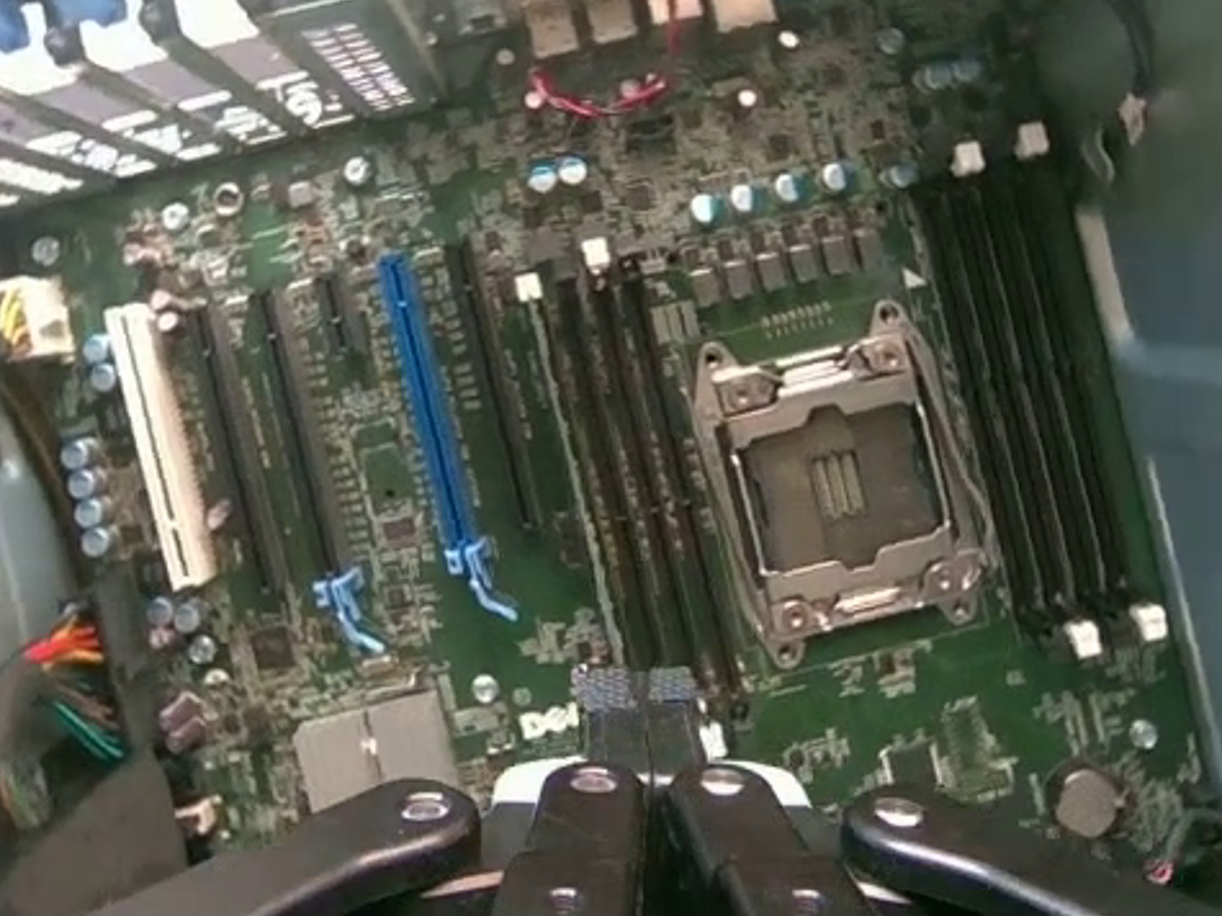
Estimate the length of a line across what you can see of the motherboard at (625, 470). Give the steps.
Real size: about 30.7 cm
Opposite edges: (140, 576), (1108, 366)
Size in pixels = sqrt((1108 - 140)^2 + (576 - 366)^2) = 991 px
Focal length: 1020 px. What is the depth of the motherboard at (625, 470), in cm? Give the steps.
Distance from the camera = focal length * real size / size in pixels = 1020 * 30.7 / 991 = 31.6 cm
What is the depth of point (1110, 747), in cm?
31.4
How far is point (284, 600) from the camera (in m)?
0.315
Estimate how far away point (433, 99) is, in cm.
30.6
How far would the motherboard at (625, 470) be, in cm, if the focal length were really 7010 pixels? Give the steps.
Distance from the camera = focal length * real size / size in pixels = 7010 * 30.7 / 991 = 217.2 cm
